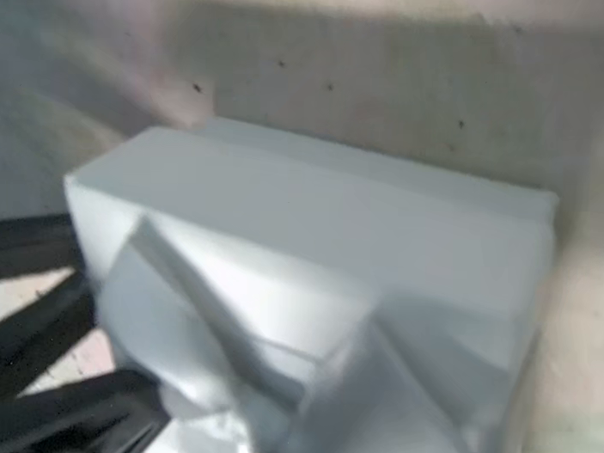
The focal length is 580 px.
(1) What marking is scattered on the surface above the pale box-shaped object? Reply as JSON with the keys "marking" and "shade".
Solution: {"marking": "small specks", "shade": "dark"}
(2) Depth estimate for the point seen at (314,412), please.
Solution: 8.6 centimetres
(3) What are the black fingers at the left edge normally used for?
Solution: They are normally used for gripping and holding objects.
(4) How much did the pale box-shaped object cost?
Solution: Can't tell from the photo.
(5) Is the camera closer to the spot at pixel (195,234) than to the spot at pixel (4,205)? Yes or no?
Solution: yes
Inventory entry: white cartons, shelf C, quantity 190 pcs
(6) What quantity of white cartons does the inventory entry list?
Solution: 190 pcs
